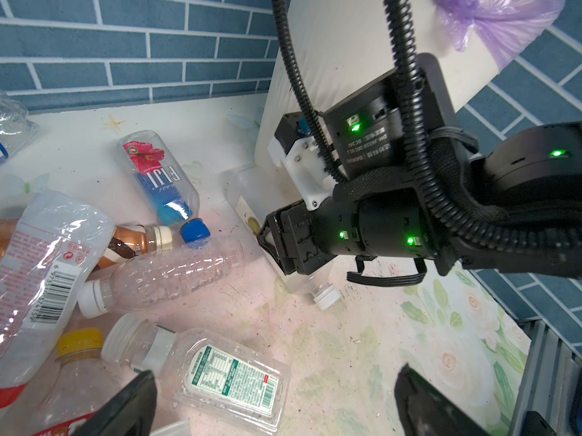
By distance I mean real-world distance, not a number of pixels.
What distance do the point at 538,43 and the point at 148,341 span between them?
65.5cm

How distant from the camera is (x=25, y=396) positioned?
18.2 centimetres

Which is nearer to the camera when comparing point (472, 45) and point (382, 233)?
point (382, 233)

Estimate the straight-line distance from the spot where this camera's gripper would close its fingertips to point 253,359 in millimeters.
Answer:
144

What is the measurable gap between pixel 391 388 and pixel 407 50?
0.351m

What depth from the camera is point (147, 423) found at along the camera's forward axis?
7.8 centimetres

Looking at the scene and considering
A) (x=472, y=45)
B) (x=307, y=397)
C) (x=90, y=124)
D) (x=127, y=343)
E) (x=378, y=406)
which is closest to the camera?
(x=127, y=343)

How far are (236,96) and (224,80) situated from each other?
4.2 cm

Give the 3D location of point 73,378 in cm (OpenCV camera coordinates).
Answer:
(-17.5, 12.0, 17.6)

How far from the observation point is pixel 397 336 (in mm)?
364

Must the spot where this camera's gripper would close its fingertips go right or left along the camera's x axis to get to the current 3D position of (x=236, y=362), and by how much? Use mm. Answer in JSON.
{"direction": "left", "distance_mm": 42}

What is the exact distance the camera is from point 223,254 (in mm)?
293

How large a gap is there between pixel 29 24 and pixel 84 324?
0.346 m

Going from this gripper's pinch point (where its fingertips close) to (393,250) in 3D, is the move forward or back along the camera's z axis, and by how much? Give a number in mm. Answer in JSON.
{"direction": "forward", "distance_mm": 77}

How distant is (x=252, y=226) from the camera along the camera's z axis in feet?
1.145

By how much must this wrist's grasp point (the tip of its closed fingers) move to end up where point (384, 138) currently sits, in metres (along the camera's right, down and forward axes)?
(0.057, -0.097, 0.050)

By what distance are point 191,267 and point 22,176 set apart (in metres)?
0.233

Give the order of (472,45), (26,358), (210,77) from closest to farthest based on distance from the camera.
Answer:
(26,358) < (472,45) < (210,77)

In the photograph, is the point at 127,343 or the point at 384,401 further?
the point at 384,401

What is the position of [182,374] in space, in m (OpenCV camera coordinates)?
(-0.090, 0.121, 0.188)

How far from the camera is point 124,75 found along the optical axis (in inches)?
15.86

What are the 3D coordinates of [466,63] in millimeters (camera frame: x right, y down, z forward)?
(149, -123, 231)

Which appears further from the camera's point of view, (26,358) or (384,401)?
(384,401)

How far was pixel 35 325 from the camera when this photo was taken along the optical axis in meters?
0.160

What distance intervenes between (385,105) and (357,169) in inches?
1.35

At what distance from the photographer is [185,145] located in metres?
0.406

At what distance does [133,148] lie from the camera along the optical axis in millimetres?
299
